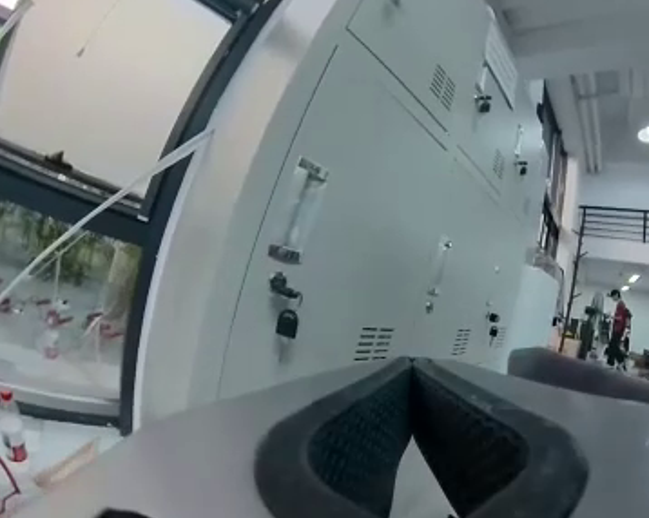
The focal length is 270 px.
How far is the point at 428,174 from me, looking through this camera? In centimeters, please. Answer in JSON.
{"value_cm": 39.8}

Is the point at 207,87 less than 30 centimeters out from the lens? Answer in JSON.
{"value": false}

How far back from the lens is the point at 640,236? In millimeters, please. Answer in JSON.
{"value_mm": 3354}

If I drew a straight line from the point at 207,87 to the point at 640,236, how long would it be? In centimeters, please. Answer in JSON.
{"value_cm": 748.6}

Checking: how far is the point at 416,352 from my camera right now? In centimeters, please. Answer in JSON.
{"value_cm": 44.9}

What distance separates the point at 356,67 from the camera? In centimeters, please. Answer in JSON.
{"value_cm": 28.9}

